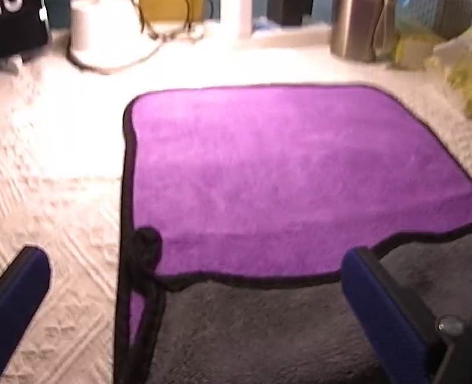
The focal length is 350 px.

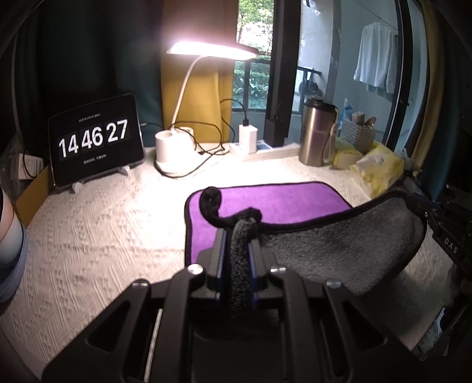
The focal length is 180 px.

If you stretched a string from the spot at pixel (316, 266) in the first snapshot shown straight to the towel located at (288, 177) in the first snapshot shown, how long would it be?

About 3.1 inches apart.

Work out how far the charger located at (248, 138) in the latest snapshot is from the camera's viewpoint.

Looks like 15.6 inches.

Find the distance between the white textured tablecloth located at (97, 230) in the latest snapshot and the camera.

Somewhere near 9.0 inches.

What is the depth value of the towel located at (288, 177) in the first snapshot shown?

Depth: 10.3 inches.

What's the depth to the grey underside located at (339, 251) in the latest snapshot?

Around 5.1 inches.

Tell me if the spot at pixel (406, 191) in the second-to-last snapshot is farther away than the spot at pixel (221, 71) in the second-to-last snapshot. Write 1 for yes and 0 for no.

0

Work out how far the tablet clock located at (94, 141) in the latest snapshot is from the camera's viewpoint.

I'd say 12.4 inches.

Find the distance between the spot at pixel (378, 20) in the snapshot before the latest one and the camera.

Approximately 16.0 inches.

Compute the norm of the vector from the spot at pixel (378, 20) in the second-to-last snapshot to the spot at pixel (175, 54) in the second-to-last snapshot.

I'd say 10.9 inches.

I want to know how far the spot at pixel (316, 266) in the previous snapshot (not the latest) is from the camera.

It's about 8.1 inches away.

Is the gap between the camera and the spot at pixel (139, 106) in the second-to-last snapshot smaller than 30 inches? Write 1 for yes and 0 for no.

1

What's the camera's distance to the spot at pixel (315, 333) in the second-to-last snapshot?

About 6.4 inches.

